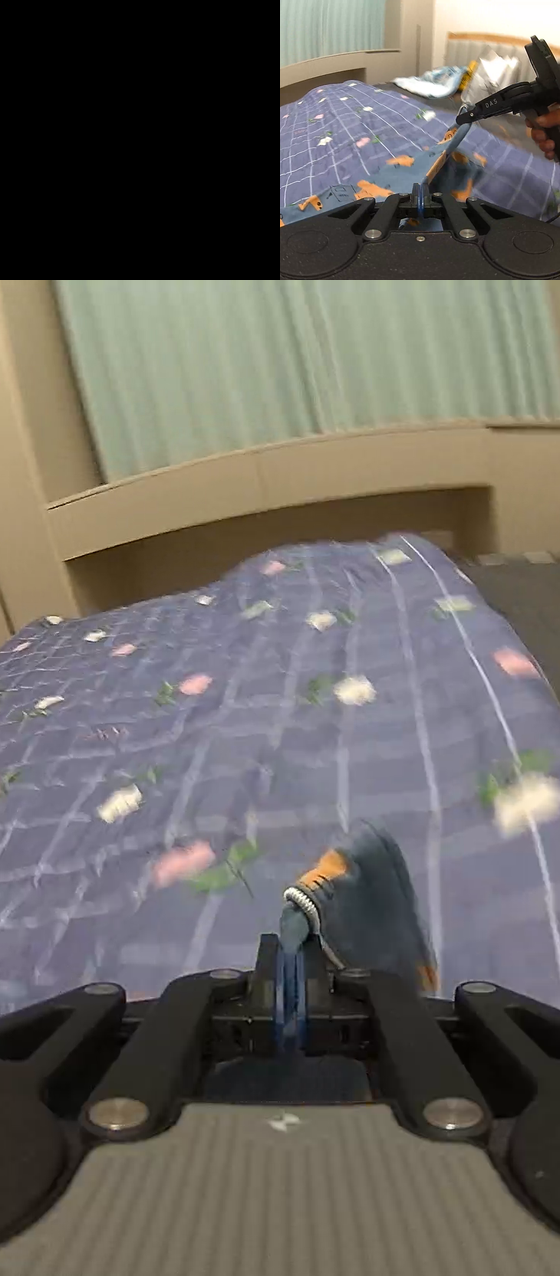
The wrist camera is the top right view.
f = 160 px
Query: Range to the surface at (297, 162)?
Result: 339 mm
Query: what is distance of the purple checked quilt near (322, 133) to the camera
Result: 476 mm
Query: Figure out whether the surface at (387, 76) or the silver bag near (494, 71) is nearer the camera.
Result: the silver bag near (494, 71)
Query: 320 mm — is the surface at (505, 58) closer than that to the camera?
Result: no
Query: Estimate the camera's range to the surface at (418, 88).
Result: 1059 mm
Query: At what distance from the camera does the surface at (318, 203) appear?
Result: 225 mm
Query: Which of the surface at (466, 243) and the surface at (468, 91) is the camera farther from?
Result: the surface at (468, 91)
